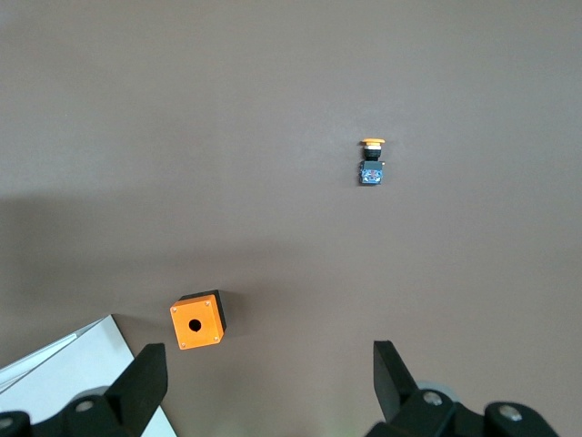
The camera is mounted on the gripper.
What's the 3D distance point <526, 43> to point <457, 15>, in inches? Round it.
About 5 in
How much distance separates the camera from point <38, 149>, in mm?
About 632 mm
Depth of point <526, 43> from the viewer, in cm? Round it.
About 60 cm
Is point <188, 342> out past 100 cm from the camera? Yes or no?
No
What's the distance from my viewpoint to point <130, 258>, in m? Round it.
About 0.65 m
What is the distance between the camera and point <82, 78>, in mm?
About 619 mm
